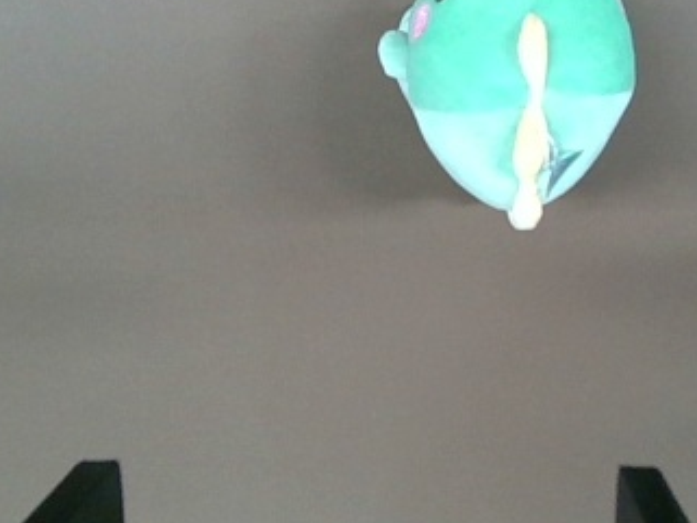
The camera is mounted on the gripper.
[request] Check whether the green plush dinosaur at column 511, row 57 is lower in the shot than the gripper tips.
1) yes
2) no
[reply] 2
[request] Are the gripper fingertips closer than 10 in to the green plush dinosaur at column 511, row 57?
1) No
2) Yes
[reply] 2
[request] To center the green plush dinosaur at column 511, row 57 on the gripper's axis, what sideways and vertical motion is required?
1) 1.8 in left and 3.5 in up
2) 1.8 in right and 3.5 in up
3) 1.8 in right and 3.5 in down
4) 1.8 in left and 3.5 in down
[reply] 2
